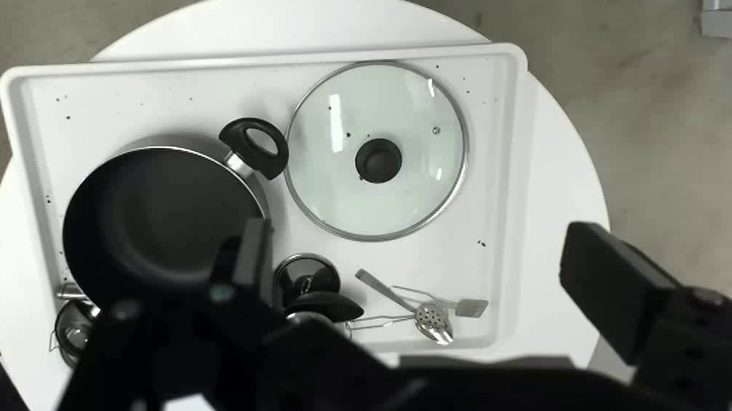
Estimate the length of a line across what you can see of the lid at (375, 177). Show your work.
Physical span ≈ 24.5 cm
Opposite edges: (375, 62), (375, 241)
Span in pixels = 241 − 62 = 179 px
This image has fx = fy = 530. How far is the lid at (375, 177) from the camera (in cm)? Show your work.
Depth = focal length × physical span / span in pixels = 530 × 24.5 / 179 = 72.5 cm
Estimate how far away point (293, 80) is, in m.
0.692
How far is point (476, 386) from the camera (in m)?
0.092
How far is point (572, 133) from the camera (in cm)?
68.0
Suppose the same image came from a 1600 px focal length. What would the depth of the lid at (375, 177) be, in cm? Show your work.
Depth = focal length × physical span / span in pixels = 1600 × 24.5 / 179 = 219.0 cm
